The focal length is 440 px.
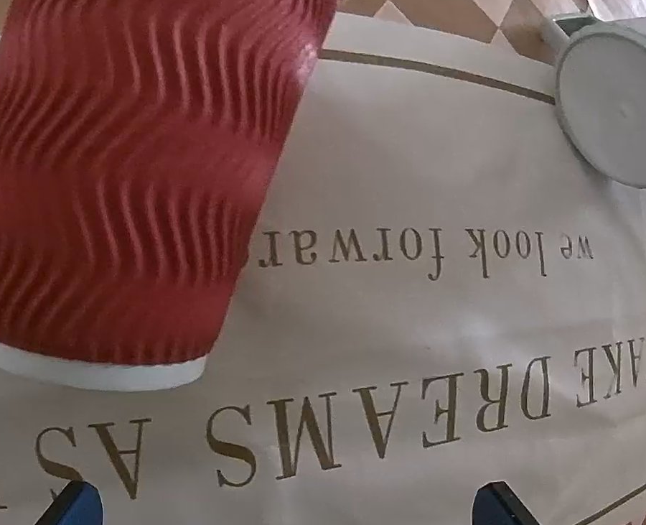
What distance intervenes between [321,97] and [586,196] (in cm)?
14.0

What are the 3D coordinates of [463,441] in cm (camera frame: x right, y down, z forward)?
(5.8, 6.9, 16.1)

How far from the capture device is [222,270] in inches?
3.60

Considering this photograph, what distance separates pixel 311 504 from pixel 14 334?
4.60 inches

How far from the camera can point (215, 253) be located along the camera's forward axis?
86 mm

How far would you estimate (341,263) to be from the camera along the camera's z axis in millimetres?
150

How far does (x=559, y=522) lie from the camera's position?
0.587ft

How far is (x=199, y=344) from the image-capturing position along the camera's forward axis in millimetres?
89

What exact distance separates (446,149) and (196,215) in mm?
119

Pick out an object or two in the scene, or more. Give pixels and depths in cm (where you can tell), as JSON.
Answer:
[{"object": "red ribbed cup", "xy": [155, 136], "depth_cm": 7.1}, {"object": "grey cup", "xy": [643, 100]}]

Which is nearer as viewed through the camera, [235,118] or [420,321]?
[235,118]

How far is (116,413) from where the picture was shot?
122 millimetres

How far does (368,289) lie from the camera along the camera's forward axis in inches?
5.99

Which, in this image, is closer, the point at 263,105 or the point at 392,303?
the point at 263,105

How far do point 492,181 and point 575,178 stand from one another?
0.058m

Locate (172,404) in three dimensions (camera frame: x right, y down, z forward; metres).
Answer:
(-0.047, 0.044, 0.128)

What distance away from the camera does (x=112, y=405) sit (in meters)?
0.122

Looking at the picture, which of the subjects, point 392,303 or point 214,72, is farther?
point 392,303
